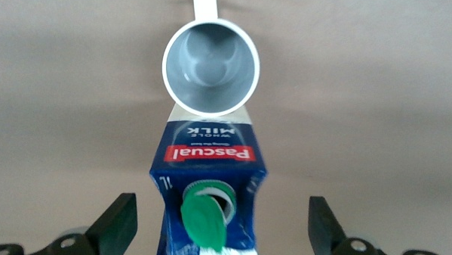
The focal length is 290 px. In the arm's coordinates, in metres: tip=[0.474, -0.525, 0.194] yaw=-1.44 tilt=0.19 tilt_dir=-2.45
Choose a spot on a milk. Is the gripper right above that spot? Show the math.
Milk: pixel (210, 206)
Going straight down, the gripper lands at: (223, 211)
Gap right in the picture ~ -0.007 m
Gap up in the picture ~ 0.008 m
Picture right, in the arm's axes = (cos(yaw), sin(yaw)) = (cos(-1.44), sin(-1.44)) = (0.130, -0.991)
Picture up, in the arm's axes = (-sin(yaw), cos(yaw)) = (0.991, 0.130)
Move = gap right * picture right + gap up * picture up = -0.007 * (0.130, -0.991) + 0.008 * (0.991, 0.130) = (0.007, 0.008) m
New position = tip + move = (0.474, -0.525) + (0.007, 0.008) = (0.481, -0.517) m
Length of the move = sqrt(0.007**2 + 0.008**2) = 0.011 m
Lined up (within 0.02 m)? 0.011 < 0.02, so yes
